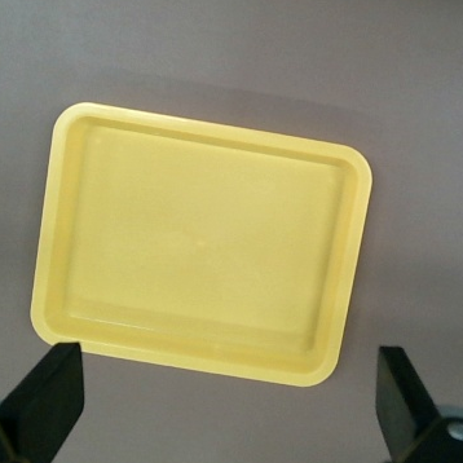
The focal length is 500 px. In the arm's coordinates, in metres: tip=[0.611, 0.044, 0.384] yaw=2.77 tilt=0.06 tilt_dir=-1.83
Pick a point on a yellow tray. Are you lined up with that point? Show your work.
Yellow tray: at (201, 243)
Spot straight below the gripper: (257, 207)
Offset right in the image ≈ -0.063 m
Offset up in the image ≈ -0.040 m
Image right, in the arm's axes = (cos(yaw), sin(yaw)) = (cos(2.77), sin(2.77)) = (-0.932, 0.363)
Image up, in the arm's axes = (-sin(yaw), cos(yaw)) = (-0.363, -0.932)
Move = offset right × image right + offset up × image up = -0.063 × (-0.932, 0.363) + (-0.040) × (-0.363, -0.932) = (0.073, 0.014) m
Goal = tip + move = (0.611, 0.044) + (0.073, 0.014) = (0.684, 0.058) m
Length of the move = √(0.073² + 0.014²) = 0.074 m
Lined up (within 0.02 m)? 0.074 ≥ 0.02, so no
